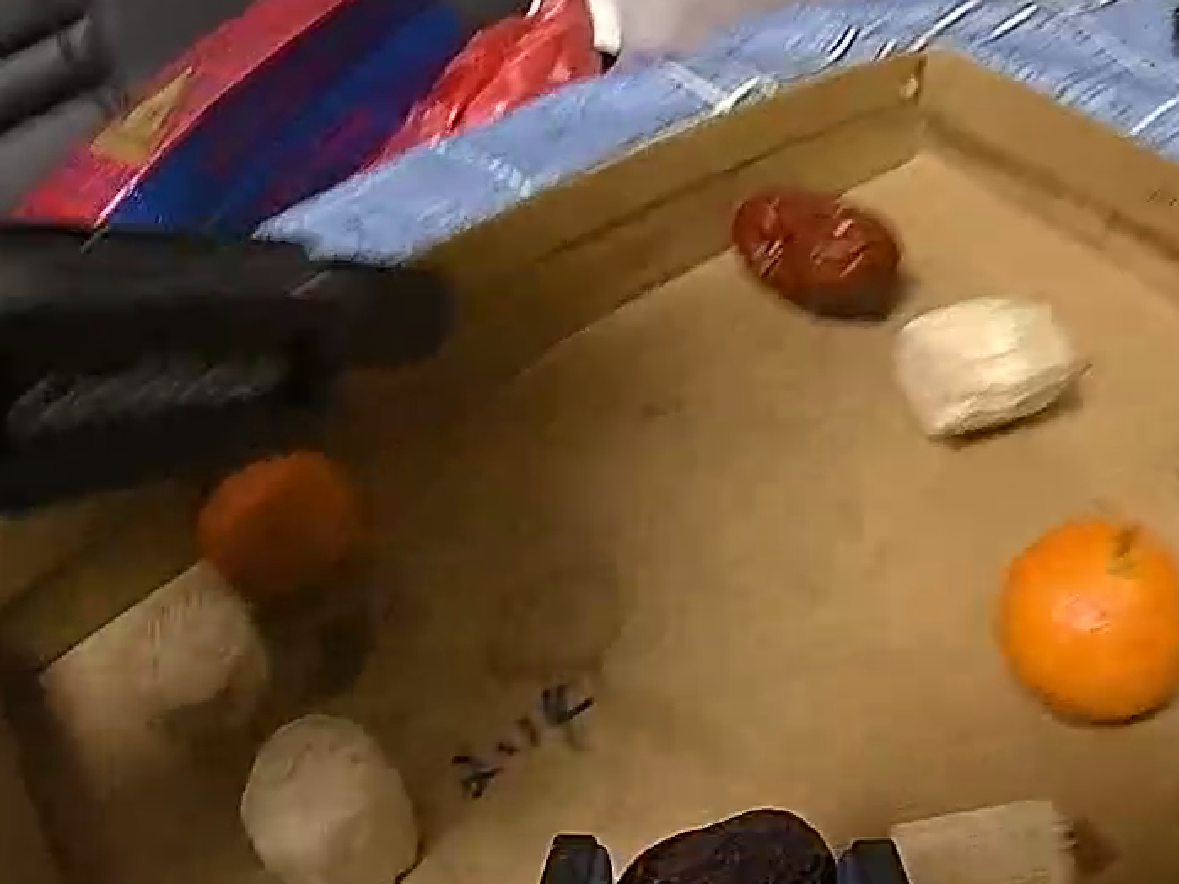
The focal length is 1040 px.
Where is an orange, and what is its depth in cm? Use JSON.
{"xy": [1098, 616], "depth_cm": 16.2}
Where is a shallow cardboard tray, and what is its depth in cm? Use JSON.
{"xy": [629, 412], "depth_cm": 22.9}
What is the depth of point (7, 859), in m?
0.148
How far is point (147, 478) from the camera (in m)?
0.081
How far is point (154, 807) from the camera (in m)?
0.178
